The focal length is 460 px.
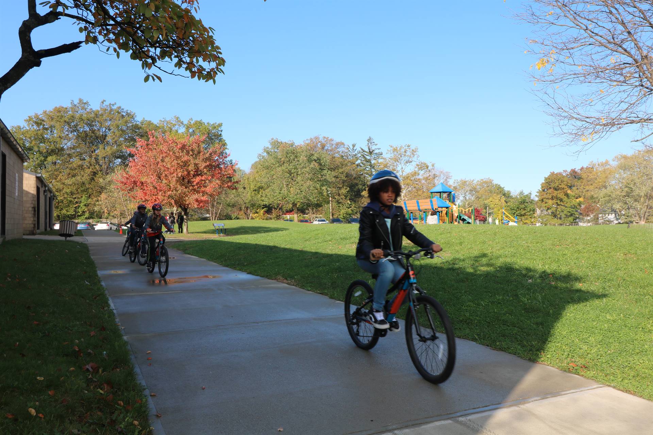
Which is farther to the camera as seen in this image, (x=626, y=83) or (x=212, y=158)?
(x=212, y=158)

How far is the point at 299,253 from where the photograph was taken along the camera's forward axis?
47.7 feet

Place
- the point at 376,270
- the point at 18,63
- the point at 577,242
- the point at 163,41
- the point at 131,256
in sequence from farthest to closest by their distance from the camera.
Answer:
1. the point at 131,256
2. the point at 577,242
3. the point at 163,41
4. the point at 18,63
5. the point at 376,270

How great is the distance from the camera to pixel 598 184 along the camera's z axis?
7044cm

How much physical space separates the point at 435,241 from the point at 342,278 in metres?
4.64

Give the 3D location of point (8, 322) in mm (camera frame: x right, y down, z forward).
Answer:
(-3696, 1219, 5395)

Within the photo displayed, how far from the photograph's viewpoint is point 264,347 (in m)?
5.31

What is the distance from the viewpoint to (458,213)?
115ft

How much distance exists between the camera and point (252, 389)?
402cm

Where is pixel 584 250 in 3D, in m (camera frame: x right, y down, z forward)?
(6.08, 0.78, 10.92)

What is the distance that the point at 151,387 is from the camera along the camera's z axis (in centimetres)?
407

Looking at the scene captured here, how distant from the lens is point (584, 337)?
211 inches

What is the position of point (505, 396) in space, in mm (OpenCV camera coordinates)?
(1497, 1497, 3891)

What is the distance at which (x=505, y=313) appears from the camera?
654 cm

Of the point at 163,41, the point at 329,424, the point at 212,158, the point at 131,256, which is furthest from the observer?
the point at 212,158

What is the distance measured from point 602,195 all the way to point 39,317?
72.8m

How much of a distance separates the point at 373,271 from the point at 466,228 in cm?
1221

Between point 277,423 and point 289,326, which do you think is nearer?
point 277,423

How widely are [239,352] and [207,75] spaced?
4611mm

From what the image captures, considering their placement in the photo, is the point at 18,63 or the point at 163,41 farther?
the point at 163,41

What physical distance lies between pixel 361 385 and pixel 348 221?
67.9m

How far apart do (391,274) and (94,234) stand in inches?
1431

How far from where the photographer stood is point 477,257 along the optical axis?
36.1 ft
